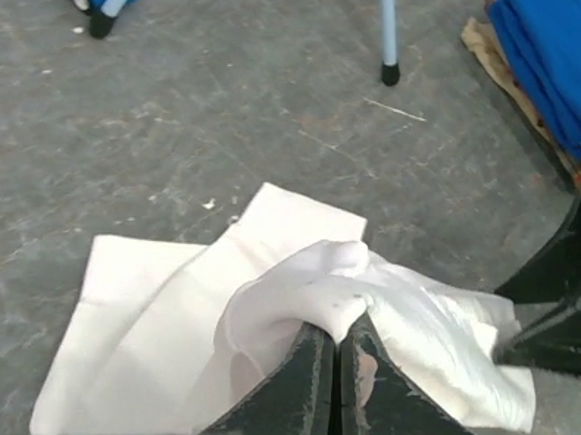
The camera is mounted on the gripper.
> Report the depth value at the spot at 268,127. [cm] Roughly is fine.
60 centimetres, roughly.
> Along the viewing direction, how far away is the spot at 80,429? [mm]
Looks like 436 millimetres.
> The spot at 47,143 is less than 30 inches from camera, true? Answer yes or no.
yes
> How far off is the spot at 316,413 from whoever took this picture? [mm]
85 millimetres.
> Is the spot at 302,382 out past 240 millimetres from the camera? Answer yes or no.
no
